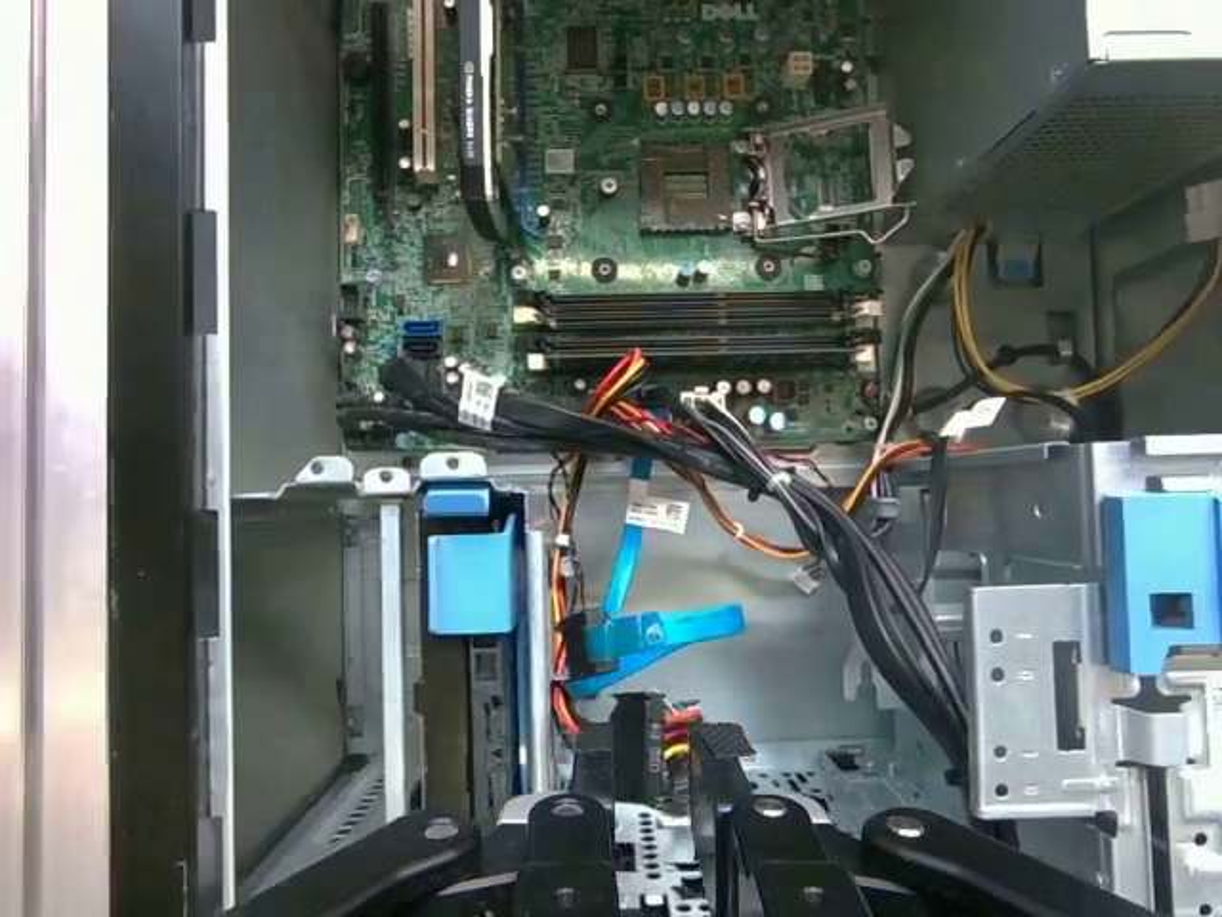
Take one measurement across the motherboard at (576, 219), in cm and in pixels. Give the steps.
Real size: about 23.8 cm
Edge pixels: (342, 216), (876, 224)
Size in pixels = sqrt((876 - 342)^2 + (224 - 216)^2) = 534 px
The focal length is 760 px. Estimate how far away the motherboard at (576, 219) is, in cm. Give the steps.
Depth = focal length * real size / size in pixels = 760 * 23.8 / 534 = 33.9 cm
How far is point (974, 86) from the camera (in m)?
0.268
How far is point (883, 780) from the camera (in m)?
0.332
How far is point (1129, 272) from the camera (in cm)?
33.4
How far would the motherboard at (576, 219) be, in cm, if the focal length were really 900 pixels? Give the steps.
Depth = focal length * real size / size in pixels = 900 * 23.8 / 534 = 40.1 cm
